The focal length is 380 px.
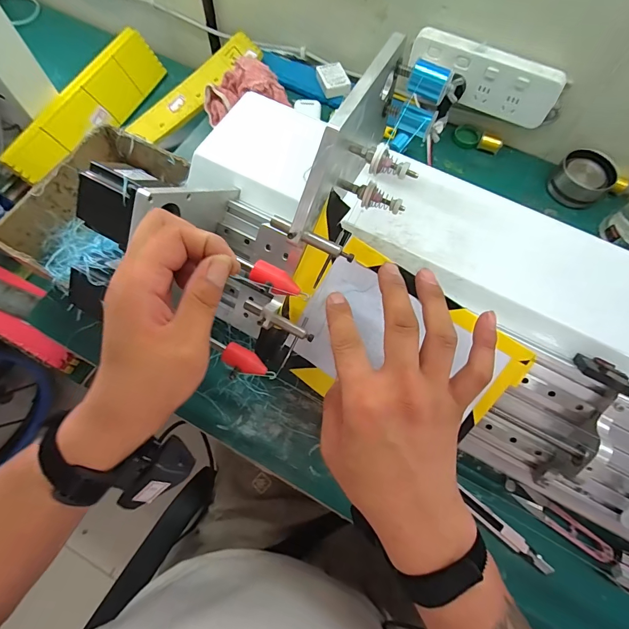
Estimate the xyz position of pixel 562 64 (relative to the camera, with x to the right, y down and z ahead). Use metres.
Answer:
(0.328, -0.331, 0.498)

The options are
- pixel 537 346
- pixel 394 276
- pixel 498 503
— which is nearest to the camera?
pixel 394 276

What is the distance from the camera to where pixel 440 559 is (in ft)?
0.839

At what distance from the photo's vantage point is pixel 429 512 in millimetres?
256

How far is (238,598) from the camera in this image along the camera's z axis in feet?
1.118

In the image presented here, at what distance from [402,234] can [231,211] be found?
18.2 cm

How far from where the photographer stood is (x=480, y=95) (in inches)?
21.34

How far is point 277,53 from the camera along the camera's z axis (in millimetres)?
664

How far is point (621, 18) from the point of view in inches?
17.36

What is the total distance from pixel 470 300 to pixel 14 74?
0.734 m

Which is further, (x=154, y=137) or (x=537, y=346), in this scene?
(x=154, y=137)

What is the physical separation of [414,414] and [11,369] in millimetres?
1235

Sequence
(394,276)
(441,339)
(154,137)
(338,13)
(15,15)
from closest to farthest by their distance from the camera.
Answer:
1. (441,339)
2. (394,276)
3. (338,13)
4. (154,137)
5. (15,15)

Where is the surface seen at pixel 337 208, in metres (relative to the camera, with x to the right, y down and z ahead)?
(0.020, -0.091, 0.323)

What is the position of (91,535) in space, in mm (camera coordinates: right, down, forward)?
(-609, 604, 1028)

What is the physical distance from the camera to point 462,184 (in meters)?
0.399

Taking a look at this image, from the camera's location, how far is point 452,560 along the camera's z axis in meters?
0.256

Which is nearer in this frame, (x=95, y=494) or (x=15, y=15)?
(x=95, y=494)

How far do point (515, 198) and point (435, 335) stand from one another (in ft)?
1.342

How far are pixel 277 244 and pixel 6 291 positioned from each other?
46.1 centimetres

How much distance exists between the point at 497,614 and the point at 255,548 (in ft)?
0.968

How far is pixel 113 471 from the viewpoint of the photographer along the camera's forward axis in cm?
27.6
